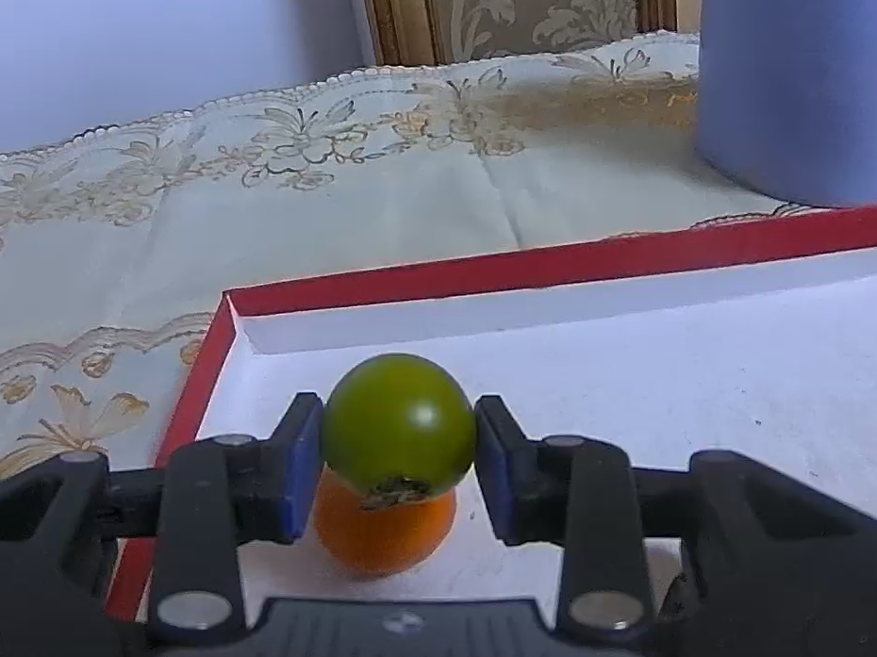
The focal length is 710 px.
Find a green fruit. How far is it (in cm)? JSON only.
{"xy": [398, 422], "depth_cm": 12.8}
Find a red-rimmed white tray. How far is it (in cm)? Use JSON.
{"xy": [858, 350], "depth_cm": 23.4}
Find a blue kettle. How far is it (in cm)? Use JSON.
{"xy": [833, 73], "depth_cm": 29.1}
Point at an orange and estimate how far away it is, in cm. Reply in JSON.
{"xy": [387, 541], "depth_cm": 18.6}
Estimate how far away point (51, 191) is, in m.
0.496
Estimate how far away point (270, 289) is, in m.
0.287
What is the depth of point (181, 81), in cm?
86.1
